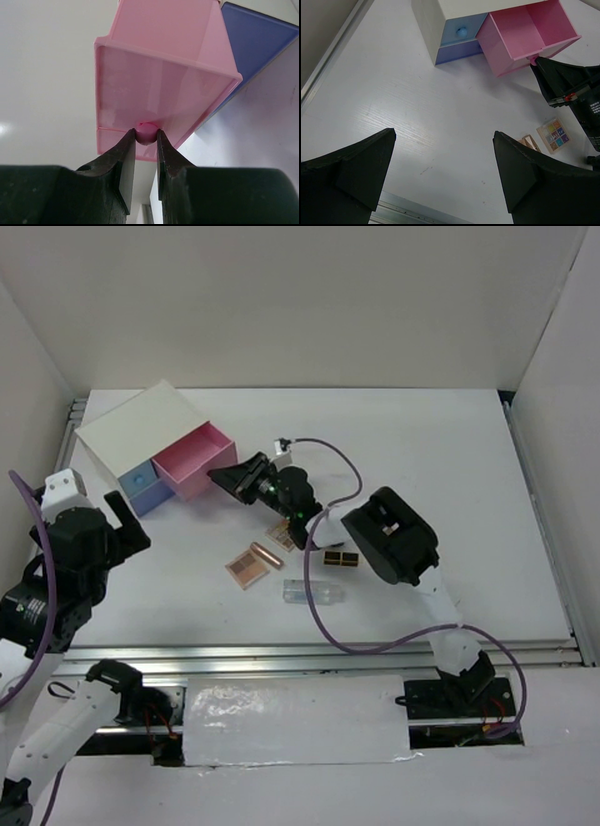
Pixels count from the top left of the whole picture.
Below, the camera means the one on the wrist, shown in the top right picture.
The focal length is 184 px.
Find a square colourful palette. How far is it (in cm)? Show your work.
Position in the image: (554, 135)
Edge pixels: (546, 122), (561, 147)
Apparent size = sqrt((561 - 546)^2 + (147 - 122)^2) = 29 px
True size: about 6.9 cm
Distance = focal length * true size / apparent size = 184 * 6.9 / 29 = 43.8 cm
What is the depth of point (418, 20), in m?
0.42
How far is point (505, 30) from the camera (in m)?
0.37
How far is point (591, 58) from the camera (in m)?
0.53
